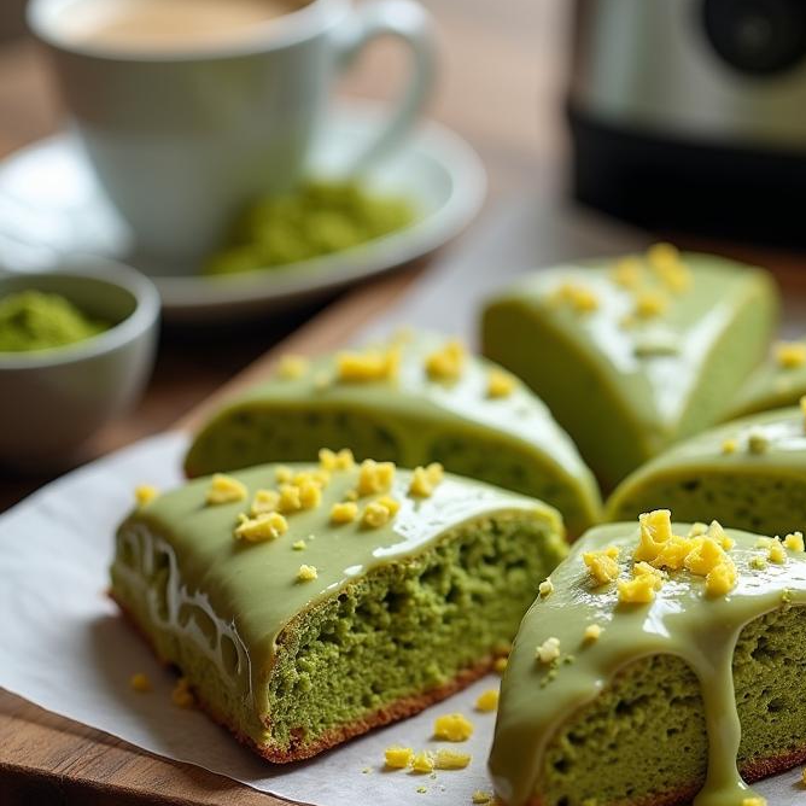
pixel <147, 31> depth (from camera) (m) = 0.761
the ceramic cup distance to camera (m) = 0.733
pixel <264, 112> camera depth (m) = 0.745
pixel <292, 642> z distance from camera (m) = 0.574
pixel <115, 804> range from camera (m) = 0.561
